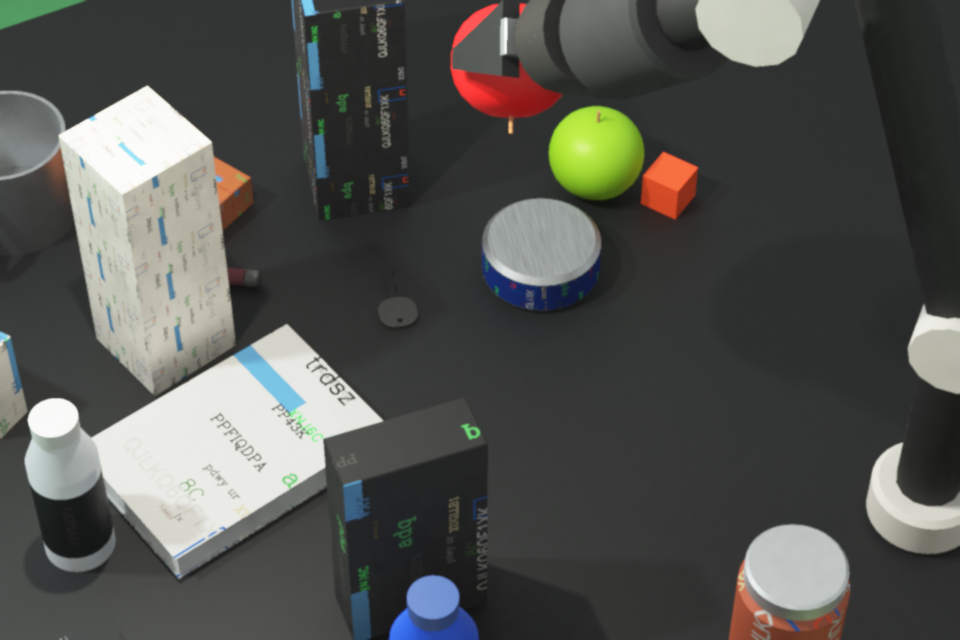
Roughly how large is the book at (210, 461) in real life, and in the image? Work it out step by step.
Actual span ~ 17.4 cm
Opposite edges: (124, 515), (341, 380)
Apparent span = sqrt((341 - 124)**2 + (515 - 380)**2) = 256 px
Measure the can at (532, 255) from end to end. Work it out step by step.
Actual span ~ 8.4 cm
Opposite edges: (482, 255), (600, 255)
Apparent span = 600 - 482 = 118 px
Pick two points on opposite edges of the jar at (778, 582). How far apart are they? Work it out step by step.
Actual span ~ 6.6 cm
Opposite edges: (737, 582), (849, 582)
Apparent span = 849 - 737 = 112 px
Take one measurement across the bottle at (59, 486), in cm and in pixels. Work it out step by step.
Actual span ~ 4.5 cm
Opposite edges: (32, 492), (103, 477)
Apparent span = sqrt((103 - 32)**2 + (492 - 477)**2) = 73 px
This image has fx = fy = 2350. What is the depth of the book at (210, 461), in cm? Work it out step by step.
Depth = focal length * actual span / apparent span = 2350 * 17.4 / 256 = 159.7 cm
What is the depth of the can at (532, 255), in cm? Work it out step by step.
Depth = focal length * actual span / apparent span = 2350 * 8.4 / 118 = 167.3 cm
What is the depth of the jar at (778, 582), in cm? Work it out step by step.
Depth = focal length * actual span / apparent span = 2350 * 6.6 / 112 = 138.5 cm
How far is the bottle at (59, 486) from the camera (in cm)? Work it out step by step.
Depth = focal length * actual span / apparent span = 2350 * 4.5 / 73 = 144.9 cm
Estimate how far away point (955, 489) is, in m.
1.517
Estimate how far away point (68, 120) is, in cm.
180.6
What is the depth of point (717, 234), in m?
1.729
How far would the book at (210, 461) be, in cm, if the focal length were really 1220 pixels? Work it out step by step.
Depth = focal length * actual span / apparent span = 1220 * 17.4 / 256 = 82.9 cm
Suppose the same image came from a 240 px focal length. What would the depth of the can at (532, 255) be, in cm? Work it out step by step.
Depth = focal length * actual span / apparent span = 240 * 8.4 / 118 = 17.1 cm
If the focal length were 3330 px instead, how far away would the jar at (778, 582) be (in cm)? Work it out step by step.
Depth = focal length * actual span / apparent span = 3330 * 6.6 / 112 = 196.2 cm
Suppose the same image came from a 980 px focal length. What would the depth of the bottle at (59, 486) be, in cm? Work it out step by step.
Depth = focal length * actual span / apparent span = 980 * 4.5 / 73 = 60.4 cm
